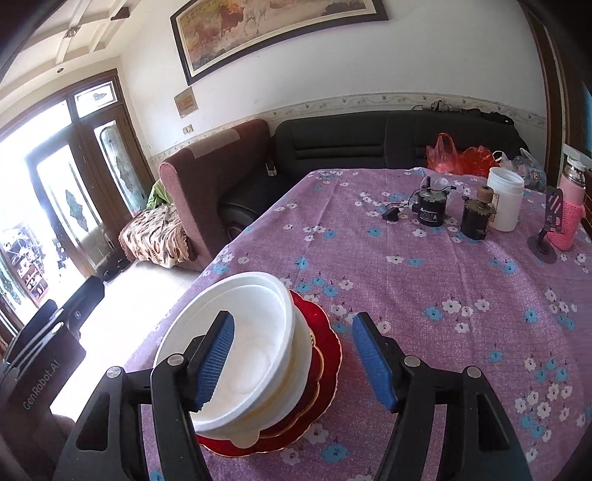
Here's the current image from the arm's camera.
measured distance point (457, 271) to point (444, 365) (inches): 6
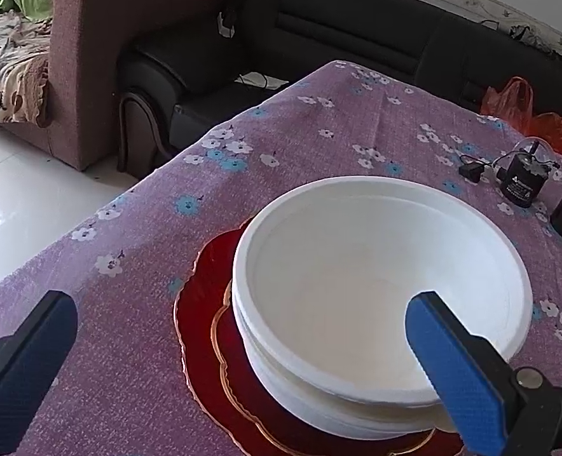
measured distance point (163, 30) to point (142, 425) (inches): 58
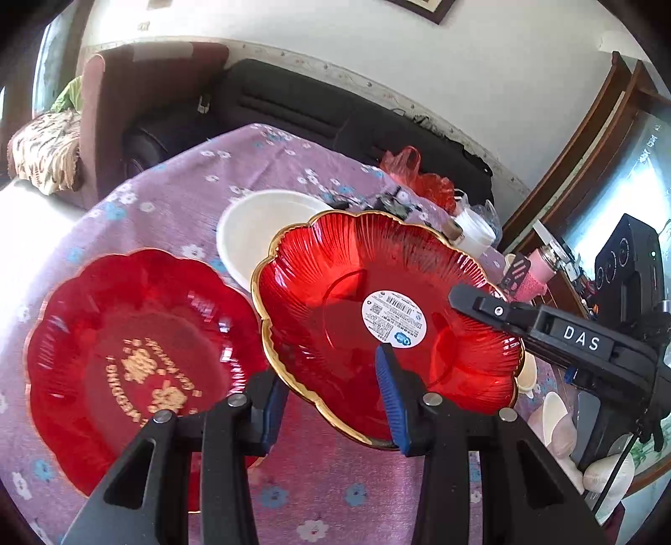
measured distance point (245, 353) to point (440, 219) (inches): 22
